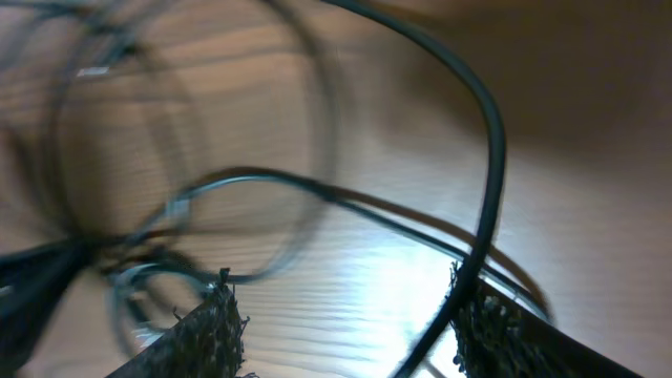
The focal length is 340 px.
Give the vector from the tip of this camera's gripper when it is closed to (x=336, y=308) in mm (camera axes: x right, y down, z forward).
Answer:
(2, 31, 91)

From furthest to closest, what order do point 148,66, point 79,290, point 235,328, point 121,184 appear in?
point 79,290
point 121,184
point 148,66
point 235,328

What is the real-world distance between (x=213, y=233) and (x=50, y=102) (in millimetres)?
161

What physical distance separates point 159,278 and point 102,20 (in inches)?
6.69

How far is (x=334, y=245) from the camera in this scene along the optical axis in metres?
0.179

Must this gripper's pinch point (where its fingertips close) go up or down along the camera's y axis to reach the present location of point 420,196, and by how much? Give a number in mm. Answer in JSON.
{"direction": "up", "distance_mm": 30}

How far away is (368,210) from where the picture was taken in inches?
6.64

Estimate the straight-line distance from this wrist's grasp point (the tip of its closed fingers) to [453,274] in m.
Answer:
0.086

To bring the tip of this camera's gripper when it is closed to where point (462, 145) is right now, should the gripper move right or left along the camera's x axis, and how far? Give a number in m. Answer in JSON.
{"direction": "right", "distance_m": 0.056}

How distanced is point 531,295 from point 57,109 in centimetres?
31.5

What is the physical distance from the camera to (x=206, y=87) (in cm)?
19.0

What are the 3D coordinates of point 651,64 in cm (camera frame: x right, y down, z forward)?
(11.3, -4.3, 12.0)

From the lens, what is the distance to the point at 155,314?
0.793 feet

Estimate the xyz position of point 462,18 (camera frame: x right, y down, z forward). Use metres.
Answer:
(0.053, -0.069, 0.138)

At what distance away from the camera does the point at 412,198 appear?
160mm

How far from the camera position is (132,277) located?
24.3 centimetres

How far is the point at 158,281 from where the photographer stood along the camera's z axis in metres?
0.234

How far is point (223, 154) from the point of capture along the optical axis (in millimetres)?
194

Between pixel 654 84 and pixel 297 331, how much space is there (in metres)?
0.197

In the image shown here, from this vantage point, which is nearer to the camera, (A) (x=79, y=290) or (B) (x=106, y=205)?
(B) (x=106, y=205)

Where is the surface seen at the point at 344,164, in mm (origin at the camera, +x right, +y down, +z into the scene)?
(6, -11, 169)

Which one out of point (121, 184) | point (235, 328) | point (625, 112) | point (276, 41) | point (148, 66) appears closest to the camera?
point (235, 328)

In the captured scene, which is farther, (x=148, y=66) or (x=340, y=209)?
(x=148, y=66)

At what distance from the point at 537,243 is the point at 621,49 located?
0.078 metres

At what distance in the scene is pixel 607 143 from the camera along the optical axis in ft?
0.421

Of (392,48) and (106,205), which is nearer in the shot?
(392,48)

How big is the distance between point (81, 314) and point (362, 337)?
242 millimetres
